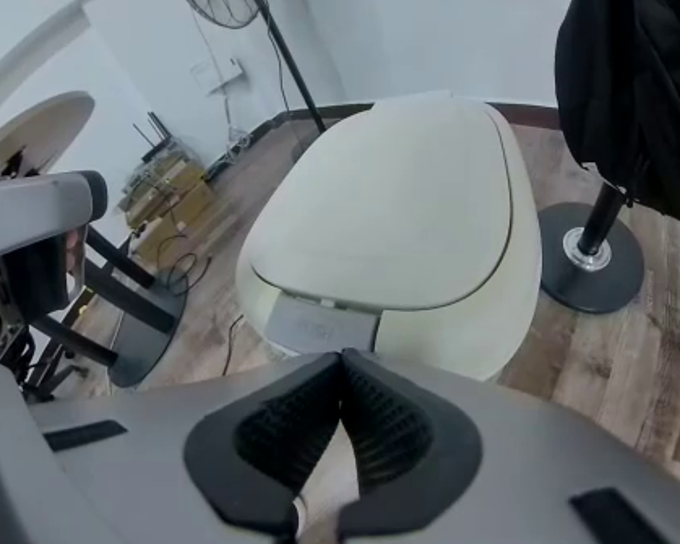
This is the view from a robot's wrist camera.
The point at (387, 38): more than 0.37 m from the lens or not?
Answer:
yes
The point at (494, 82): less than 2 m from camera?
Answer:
yes
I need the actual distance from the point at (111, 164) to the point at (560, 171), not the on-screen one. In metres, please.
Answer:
2.384 m
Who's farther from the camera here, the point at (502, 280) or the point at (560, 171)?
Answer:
the point at (560, 171)
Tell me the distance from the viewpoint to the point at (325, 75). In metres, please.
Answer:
1.156 m
